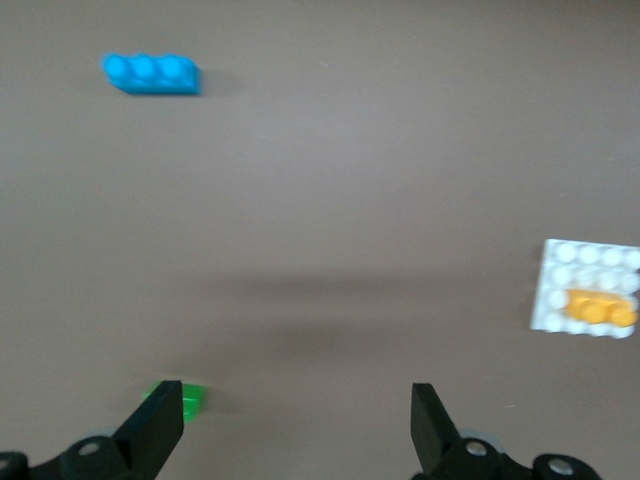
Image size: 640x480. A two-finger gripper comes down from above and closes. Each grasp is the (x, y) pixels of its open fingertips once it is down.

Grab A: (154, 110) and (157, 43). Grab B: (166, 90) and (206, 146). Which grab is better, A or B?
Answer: A

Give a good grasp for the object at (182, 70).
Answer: [[154, 54], [157, 99]]

